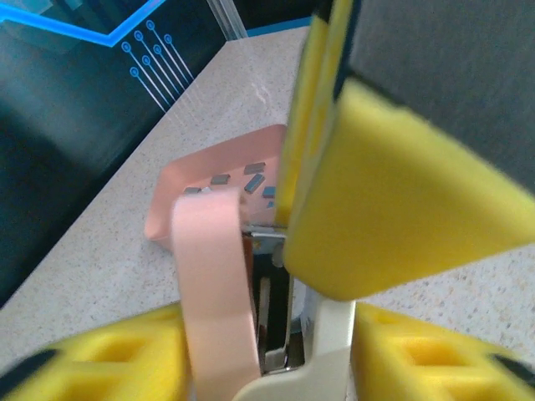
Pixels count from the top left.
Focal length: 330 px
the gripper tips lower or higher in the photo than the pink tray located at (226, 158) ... lower
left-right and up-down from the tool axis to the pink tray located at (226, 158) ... 6.2 cm left, 7.2 cm down
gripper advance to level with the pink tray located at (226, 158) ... 33.7 cm
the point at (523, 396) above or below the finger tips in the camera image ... below
